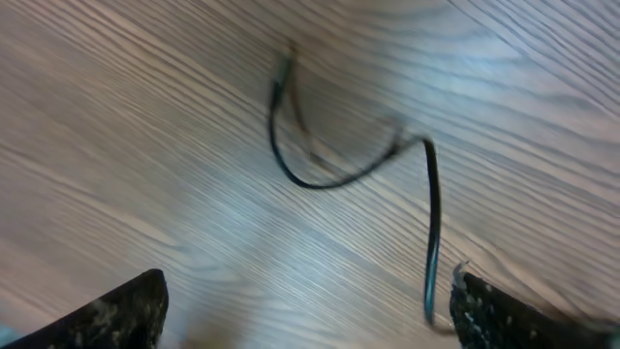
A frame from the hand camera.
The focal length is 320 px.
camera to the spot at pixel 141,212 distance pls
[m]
0.294 meters
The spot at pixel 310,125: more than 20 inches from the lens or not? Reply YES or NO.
NO
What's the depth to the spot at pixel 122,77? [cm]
24.7 centimeters
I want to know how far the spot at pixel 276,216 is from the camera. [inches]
10.8 inches
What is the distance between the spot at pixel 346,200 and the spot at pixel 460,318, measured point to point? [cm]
17.2 centimeters
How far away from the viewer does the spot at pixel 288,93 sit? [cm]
23.4 centimeters
